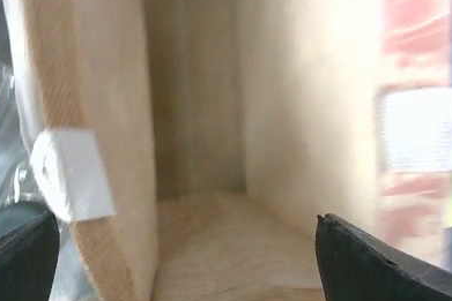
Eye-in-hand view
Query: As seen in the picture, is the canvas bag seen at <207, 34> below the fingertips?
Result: no
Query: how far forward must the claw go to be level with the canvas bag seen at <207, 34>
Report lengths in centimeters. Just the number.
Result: 28.1
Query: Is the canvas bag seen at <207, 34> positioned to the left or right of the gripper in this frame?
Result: right
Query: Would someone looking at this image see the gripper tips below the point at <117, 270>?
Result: no
